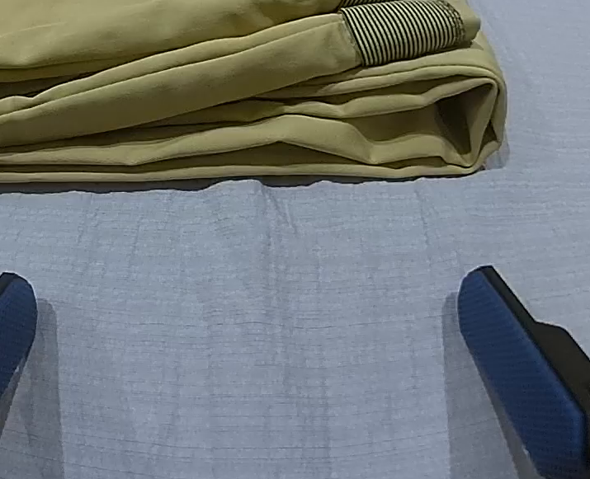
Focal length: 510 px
**I'd like the distance from the camera to point column 175, row 420.**
10.4 cm

**quick q: point column 31, row 190 under 30 cm from the cam? Reply YES or NO.**
YES

**What's the z-distance of point column 365, row 368 from the camera?**
11.4 cm

**Which has the larger depth value, point column 106, row 270 or point column 512, row 133?**
point column 512, row 133

**Tell me the distance from the camera to point column 342, row 213.**
13.5 cm

**Between point column 175, row 420 and point column 584, row 213, how far is it?**
12.8 cm

**How far does the camera sit from point column 584, row 213?**
14.0 cm

**Distance between point column 31, row 190 and point column 512, row 133 please**
15.0 cm

